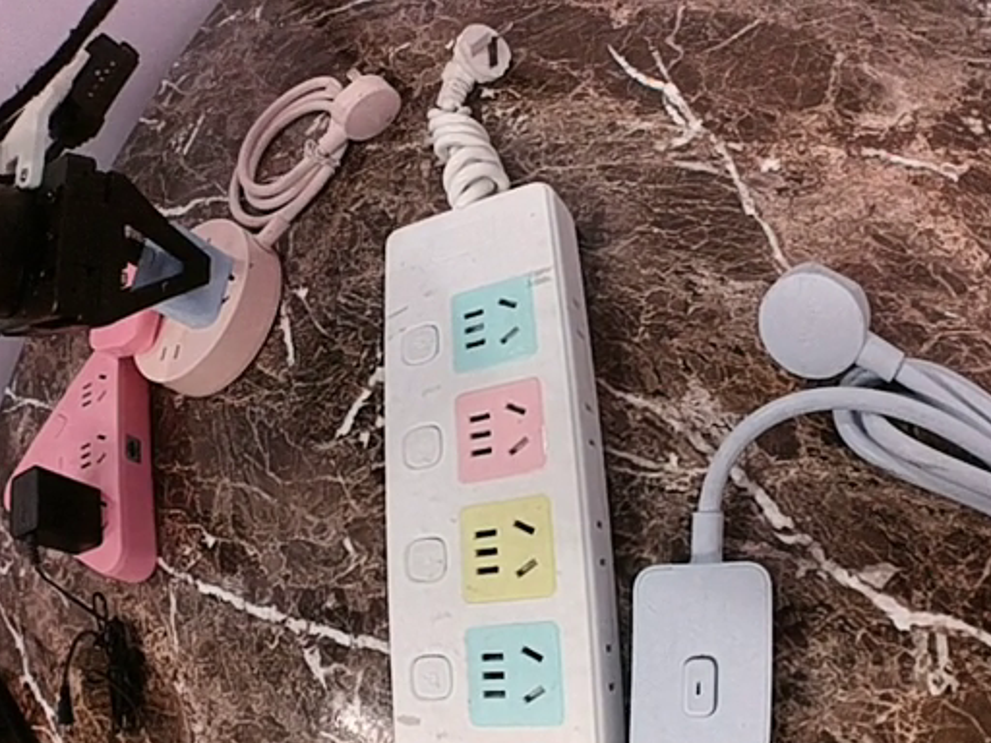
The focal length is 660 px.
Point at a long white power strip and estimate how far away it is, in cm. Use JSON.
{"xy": [504, 625], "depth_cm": 21.4}
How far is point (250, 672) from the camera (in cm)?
29.4
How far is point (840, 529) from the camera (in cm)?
20.3
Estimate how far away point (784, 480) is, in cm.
21.5
